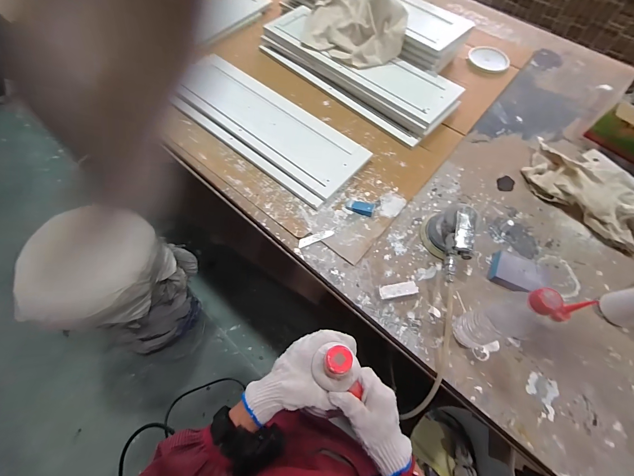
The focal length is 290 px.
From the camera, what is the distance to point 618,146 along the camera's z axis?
0.754 metres

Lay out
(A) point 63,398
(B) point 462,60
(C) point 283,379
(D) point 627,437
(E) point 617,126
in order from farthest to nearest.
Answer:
(A) point 63,398 > (B) point 462,60 > (E) point 617,126 > (D) point 627,437 > (C) point 283,379

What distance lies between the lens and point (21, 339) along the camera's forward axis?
4.345ft

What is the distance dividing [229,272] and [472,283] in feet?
3.626

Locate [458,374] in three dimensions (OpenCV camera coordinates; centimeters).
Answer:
(25.2, 24.3, 52.1)

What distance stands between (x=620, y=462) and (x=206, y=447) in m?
0.638

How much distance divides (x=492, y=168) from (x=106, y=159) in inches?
63.28

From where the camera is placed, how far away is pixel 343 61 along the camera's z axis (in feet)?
2.647

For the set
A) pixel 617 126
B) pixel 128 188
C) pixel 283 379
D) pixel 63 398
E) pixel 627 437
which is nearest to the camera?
pixel 283 379

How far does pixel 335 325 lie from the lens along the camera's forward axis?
4.391 feet

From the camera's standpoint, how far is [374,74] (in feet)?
2.613

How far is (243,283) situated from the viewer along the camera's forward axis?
4.646ft

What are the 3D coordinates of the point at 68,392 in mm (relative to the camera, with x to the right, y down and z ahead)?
(-1015, 630, 1191)

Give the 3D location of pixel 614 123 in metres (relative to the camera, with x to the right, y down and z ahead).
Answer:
(0.757, -0.290, 0.742)

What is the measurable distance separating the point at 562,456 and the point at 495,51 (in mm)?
1077

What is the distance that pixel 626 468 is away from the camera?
463 mm

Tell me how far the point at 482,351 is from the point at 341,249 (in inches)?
12.83

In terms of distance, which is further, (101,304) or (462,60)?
(462,60)

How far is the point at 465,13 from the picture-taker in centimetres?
106.7

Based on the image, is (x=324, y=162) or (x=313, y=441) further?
(x=324, y=162)

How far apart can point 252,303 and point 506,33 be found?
4.805 ft

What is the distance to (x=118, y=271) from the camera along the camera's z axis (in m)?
0.770

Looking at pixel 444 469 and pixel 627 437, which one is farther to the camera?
pixel 444 469
